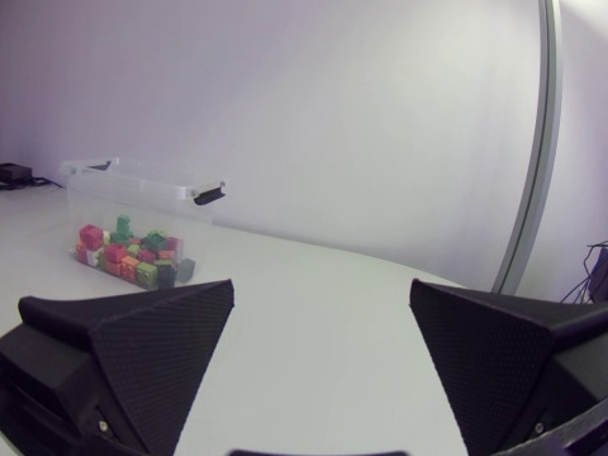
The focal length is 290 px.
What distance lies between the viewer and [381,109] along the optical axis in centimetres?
72.2

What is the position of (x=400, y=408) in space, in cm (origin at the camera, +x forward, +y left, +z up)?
(27.2, -10.7, -21.1)

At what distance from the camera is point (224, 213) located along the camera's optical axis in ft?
2.672

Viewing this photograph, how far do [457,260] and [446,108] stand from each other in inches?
18.85

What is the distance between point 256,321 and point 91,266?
12.54 inches

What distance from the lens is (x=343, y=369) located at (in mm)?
337

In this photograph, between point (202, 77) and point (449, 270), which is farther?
point (449, 270)

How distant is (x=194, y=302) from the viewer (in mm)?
74

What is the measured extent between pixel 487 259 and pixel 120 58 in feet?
4.598

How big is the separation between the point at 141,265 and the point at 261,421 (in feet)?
0.964

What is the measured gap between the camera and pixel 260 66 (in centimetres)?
69.9

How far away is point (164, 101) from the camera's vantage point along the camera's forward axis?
73.0cm

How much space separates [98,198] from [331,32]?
70.1 cm

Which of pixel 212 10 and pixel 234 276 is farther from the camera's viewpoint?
pixel 212 10

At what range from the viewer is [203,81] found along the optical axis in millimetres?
713

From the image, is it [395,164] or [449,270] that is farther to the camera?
[449,270]

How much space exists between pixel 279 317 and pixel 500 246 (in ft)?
2.645

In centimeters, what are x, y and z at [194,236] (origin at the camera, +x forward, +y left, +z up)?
(43.4, 17.3, -1.4)

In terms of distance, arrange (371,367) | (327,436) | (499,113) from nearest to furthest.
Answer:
1. (327,436)
2. (371,367)
3. (499,113)

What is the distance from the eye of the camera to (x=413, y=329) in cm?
44.7

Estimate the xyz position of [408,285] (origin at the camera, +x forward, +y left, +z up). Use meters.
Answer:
(0.638, -0.243, -0.138)

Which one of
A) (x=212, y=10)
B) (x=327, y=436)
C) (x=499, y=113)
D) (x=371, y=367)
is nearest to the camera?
(x=327, y=436)

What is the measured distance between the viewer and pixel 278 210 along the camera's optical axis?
31.80 inches
